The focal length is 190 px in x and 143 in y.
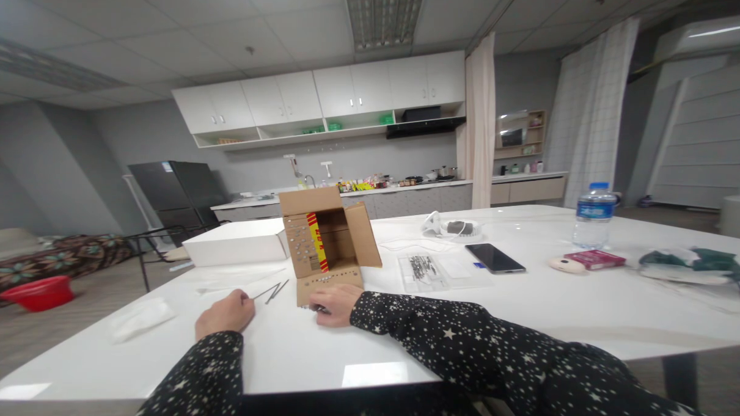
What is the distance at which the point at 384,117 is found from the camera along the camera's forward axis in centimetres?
233.6

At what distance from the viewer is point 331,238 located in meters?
0.654

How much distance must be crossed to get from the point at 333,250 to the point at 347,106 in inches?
90.06

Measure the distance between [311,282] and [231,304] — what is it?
154 millimetres

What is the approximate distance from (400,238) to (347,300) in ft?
1.428

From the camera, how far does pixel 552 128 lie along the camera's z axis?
2598 millimetres

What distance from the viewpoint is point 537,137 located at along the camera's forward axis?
268.7cm

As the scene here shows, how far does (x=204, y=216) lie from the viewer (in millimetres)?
2691

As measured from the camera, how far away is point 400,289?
0.428m

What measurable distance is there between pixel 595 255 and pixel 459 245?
29.8 centimetres

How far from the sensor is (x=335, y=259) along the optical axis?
2.130ft

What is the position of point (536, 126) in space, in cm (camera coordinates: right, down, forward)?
(225.9, -146.9, 258.9)

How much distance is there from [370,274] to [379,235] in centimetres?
31.0

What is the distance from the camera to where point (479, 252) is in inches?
21.34

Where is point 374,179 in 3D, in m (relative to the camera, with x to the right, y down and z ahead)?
(0.064, -0.505, 2.541)

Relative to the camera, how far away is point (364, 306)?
1.089ft

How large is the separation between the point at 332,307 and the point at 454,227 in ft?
1.633

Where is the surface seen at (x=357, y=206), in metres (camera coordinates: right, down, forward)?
(-0.030, -0.004, 0.452)
